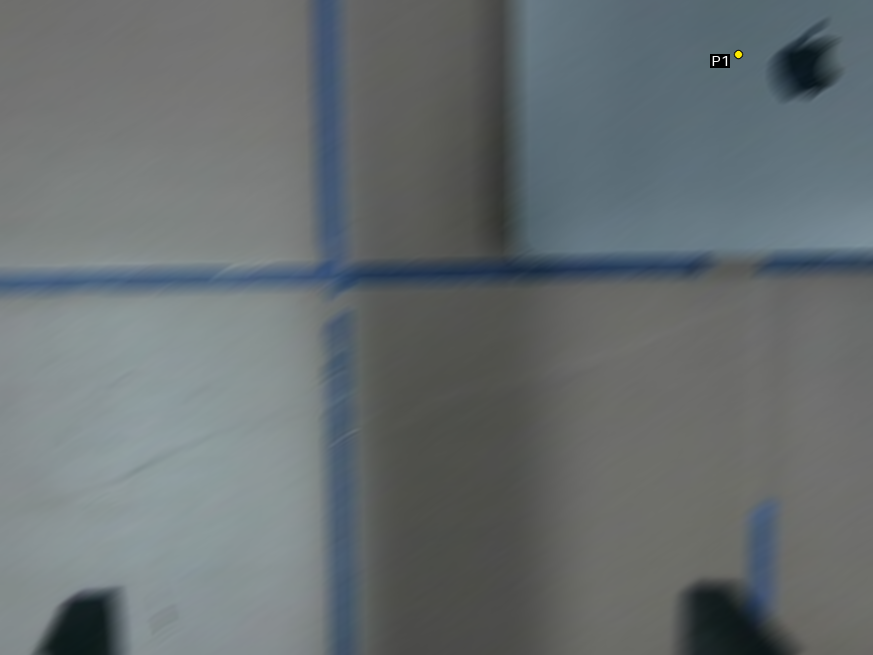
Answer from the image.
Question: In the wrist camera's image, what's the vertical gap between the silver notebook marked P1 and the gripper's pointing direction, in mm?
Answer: Up by 140 millimetres

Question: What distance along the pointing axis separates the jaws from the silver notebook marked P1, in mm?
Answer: 348 millimetres

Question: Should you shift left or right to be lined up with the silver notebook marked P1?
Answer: Right

